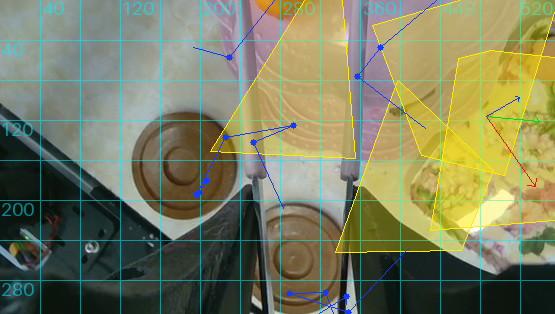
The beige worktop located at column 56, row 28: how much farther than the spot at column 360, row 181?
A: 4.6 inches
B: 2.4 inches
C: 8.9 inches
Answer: B
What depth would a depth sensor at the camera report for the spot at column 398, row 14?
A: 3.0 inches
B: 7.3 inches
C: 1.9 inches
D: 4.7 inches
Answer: B
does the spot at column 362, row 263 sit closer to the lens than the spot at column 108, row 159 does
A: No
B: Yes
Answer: B
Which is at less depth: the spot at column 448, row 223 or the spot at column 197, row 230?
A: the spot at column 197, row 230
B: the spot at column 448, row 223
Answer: A
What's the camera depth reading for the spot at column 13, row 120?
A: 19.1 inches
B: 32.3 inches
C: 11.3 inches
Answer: A
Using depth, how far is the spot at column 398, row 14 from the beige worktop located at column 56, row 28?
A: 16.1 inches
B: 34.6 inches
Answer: A
